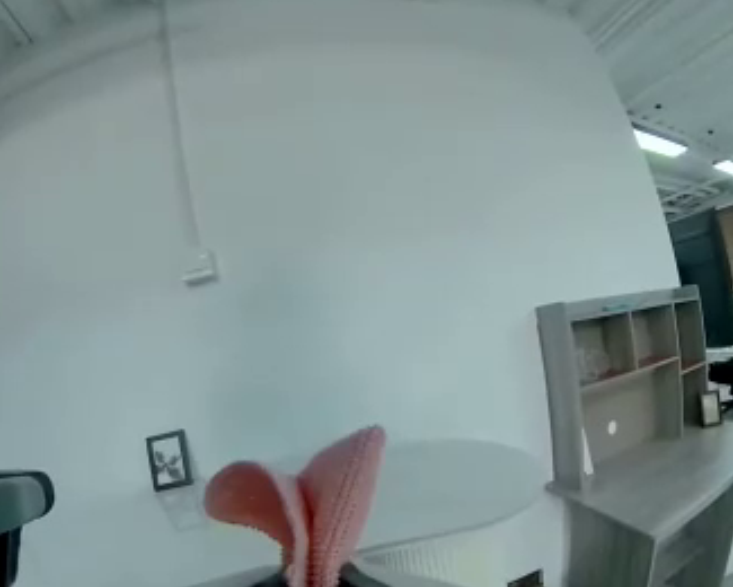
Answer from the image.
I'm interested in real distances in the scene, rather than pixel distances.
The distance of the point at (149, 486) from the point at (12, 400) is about 534 millimeters.
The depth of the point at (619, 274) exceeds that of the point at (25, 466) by 668 millimeters.
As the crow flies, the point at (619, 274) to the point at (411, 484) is 1281 millimeters.
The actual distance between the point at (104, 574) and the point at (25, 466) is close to 426 millimeters.
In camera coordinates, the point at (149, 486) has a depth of 725 millimeters.
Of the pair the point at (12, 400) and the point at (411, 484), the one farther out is the point at (12, 400).
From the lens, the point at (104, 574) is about 608 millimeters away.
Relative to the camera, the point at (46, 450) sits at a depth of 667 millimeters.
